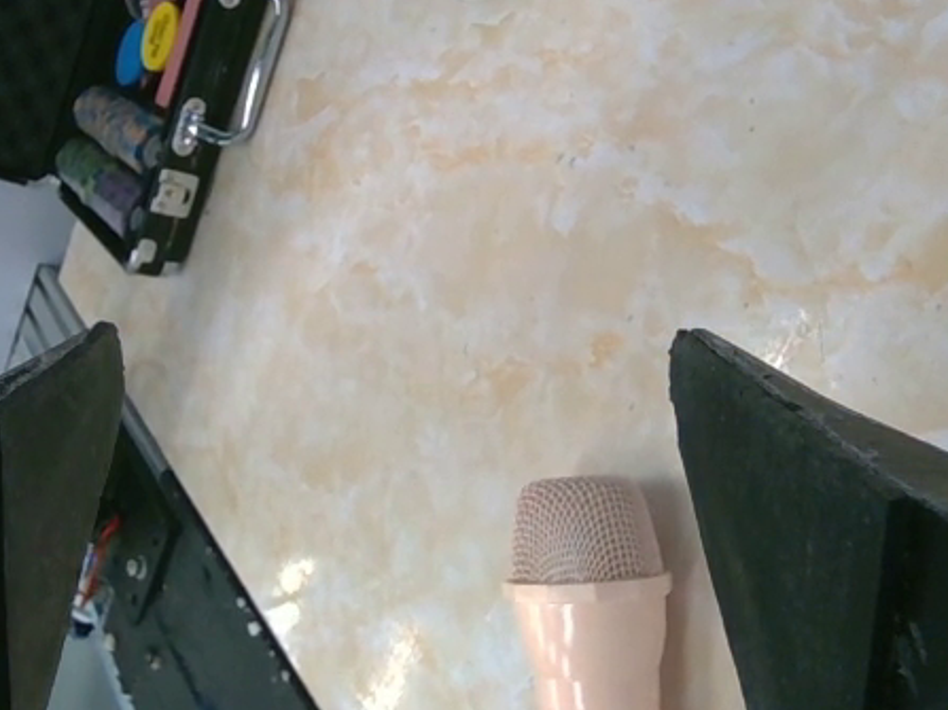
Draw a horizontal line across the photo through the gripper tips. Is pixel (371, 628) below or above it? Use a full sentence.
In the photo, pixel (371, 628) is below the gripper tips.
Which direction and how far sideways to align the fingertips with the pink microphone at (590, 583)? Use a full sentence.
The lateral move that lines the hand up with the pink microphone at (590, 583) is 2 in right.
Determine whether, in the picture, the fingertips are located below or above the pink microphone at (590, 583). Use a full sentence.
The fingertips appear above the pink microphone at (590, 583) in the picture.
